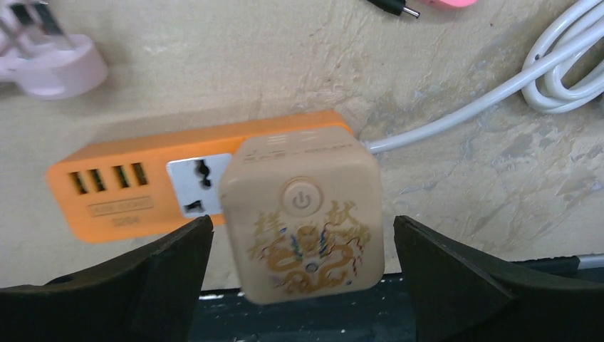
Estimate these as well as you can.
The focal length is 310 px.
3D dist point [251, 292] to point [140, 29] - 14.6 cm
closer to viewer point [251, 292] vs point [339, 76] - point [251, 292]
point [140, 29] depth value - 16.1 cm
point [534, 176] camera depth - 21.6 cm
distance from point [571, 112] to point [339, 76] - 15.8 cm
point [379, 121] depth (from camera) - 19.1 cm
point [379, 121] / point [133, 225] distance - 15.3 cm
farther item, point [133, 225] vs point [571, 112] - point [571, 112]
